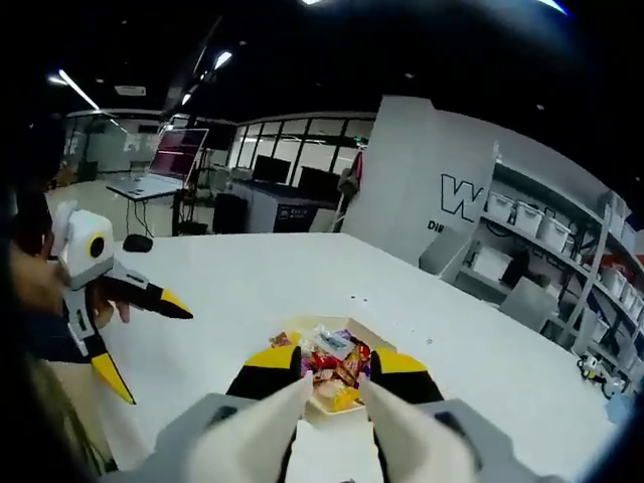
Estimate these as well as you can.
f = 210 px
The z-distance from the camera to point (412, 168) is 243.9 centimetres.
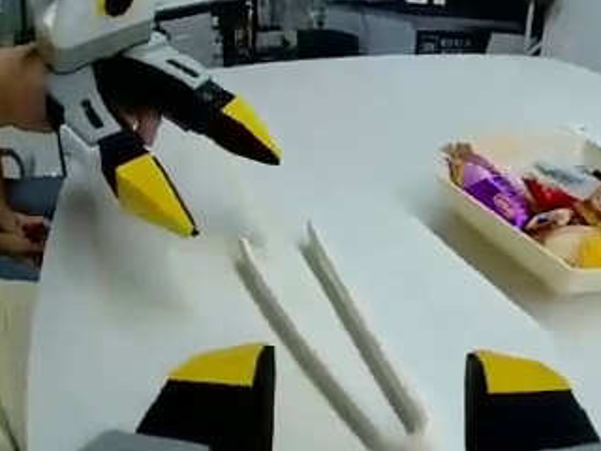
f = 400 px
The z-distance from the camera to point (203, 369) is 9.8 centimetres.
